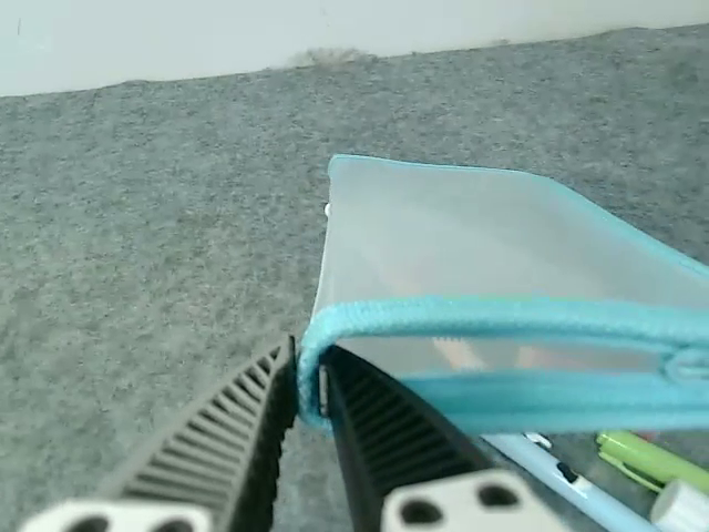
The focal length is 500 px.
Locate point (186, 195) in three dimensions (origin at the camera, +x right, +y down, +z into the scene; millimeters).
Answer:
(-98, -42, 295)

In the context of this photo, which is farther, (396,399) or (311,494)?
(311,494)

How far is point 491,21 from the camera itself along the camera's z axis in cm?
38.2

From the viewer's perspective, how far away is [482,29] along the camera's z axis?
0.385 metres

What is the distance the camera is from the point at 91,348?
23.0cm

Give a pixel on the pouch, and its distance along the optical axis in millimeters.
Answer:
(478, 255), 231 millimeters

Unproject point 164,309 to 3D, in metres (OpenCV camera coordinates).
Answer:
(-0.091, 0.021, 0.242)

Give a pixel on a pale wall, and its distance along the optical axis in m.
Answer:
(222, 34), 0.363 m

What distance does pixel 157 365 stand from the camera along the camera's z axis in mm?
223

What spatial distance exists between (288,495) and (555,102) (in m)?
0.294

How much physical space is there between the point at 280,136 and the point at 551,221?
0.581 feet

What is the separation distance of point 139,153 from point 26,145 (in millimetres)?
82

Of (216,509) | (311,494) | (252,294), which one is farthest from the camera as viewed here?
(252,294)

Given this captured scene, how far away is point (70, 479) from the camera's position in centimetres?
19.2

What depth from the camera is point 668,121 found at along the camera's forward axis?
31.9 centimetres

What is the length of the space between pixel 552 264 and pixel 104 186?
0.256 m

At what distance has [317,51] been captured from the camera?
1.240 feet

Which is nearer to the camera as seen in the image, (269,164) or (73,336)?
(73,336)

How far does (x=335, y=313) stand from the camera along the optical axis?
11.7cm
